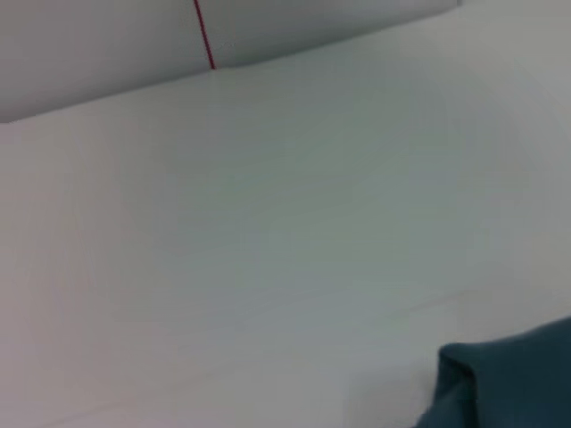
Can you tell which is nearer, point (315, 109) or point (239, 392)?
point (239, 392)

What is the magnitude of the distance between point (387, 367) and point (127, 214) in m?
0.29

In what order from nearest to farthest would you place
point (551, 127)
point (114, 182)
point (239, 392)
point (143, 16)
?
point (239, 392) → point (551, 127) → point (114, 182) → point (143, 16)

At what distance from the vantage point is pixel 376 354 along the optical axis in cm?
30.1

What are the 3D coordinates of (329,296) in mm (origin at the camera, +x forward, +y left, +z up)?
(348, -32, -51)

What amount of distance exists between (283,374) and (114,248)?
0.693ft

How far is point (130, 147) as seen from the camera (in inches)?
24.71

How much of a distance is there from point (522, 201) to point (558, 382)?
203 millimetres

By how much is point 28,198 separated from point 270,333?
0.35m

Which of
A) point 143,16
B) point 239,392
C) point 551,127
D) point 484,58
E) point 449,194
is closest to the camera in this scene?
point 239,392

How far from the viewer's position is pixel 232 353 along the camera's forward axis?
322 millimetres

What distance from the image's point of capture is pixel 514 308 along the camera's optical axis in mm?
311

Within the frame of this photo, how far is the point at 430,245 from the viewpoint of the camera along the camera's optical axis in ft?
1.22

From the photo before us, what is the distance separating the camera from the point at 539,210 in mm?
384

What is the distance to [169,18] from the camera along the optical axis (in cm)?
76.9

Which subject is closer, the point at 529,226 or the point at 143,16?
the point at 529,226

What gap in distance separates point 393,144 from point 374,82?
0.581ft

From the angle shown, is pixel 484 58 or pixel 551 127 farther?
pixel 484 58

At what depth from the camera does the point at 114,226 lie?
0.48 m

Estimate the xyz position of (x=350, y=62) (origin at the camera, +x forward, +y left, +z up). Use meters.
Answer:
(0.738, -0.095, 0.210)

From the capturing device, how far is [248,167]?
53.1 cm

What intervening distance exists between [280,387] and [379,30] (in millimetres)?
675

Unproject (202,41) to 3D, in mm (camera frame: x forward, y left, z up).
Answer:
(795, 112, 257)
